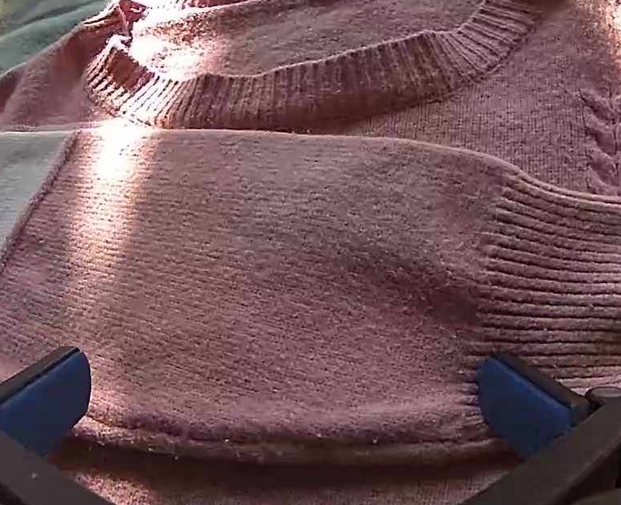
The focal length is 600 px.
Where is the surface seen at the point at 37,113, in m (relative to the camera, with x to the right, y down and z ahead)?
(-0.131, -0.066, 0.264)

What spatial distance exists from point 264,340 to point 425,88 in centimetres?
9.9

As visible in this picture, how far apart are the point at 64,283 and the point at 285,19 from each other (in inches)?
5.57

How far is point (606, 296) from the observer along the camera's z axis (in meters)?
0.147

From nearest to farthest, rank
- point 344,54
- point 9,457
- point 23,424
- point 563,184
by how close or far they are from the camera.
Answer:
point 9,457 < point 23,424 < point 563,184 < point 344,54

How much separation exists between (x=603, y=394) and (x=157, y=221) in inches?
6.11

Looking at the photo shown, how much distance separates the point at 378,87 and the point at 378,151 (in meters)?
0.026

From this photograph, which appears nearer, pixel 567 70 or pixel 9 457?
pixel 9 457

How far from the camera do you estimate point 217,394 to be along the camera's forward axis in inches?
6.53

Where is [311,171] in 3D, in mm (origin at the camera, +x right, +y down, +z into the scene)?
(0, -26, 194)

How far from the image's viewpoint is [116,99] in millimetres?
250

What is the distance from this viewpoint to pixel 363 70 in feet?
0.666

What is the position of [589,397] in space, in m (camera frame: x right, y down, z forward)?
(0.048, 0.025, 0.094)

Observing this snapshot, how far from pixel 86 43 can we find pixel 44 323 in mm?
152

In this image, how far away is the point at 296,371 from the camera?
164mm

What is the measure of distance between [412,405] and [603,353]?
0.052 metres

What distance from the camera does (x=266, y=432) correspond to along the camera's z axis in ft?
0.505

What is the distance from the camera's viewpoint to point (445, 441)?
0.467ft

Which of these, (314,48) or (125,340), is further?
(314,48)

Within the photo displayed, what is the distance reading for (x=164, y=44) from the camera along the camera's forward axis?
26.3 cm

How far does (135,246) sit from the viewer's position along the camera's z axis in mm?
201

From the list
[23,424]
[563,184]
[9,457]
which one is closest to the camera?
[9,457]

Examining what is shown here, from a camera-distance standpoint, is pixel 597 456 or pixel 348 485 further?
pixel 348 485
